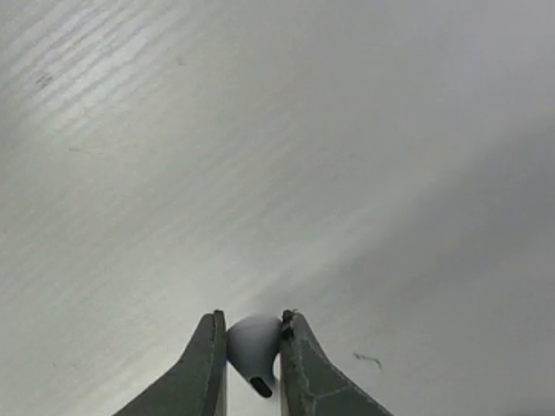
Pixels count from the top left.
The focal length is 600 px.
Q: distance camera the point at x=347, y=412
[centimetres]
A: roughly 8.4 cm
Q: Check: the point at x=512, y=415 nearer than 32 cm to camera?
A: yes
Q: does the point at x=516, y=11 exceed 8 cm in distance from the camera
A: yes
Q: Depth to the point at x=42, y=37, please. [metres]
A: roughly 0.165 m
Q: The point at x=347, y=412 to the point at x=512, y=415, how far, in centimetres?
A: roughly 12.0 cm
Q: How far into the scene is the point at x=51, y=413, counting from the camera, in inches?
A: roughly 7.2 in
